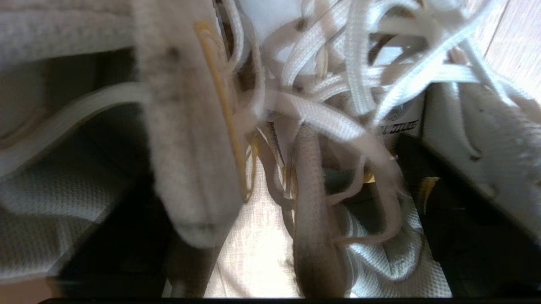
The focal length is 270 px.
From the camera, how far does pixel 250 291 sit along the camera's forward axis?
0.312m

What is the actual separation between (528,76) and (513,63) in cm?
1.9

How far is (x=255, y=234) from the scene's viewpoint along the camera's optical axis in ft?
0.847

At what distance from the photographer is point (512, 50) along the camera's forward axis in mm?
174

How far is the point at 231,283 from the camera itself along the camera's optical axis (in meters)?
0.303

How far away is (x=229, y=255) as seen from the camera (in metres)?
0.274

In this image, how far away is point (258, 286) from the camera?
31.1 cm

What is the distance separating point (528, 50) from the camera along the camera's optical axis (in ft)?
0.576

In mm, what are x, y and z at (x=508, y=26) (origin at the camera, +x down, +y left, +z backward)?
(-77, -145, -165)

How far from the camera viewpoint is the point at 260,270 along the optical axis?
0.293m

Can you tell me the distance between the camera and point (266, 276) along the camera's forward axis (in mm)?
301

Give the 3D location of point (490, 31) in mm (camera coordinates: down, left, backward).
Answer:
(-74, -133, -164)

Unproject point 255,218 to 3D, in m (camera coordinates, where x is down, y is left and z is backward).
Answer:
(0.058, 0.014, -0.243)
